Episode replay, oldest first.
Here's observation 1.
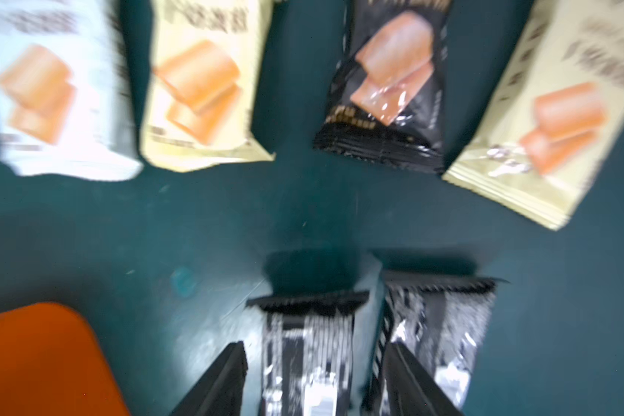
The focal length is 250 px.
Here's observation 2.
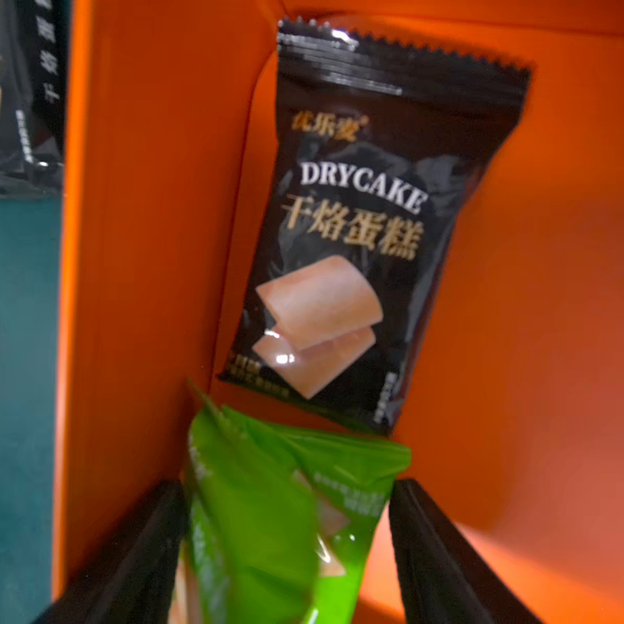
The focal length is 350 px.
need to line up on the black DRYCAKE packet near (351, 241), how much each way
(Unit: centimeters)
Just 1.8 cm to the right and 6.4 cm up.
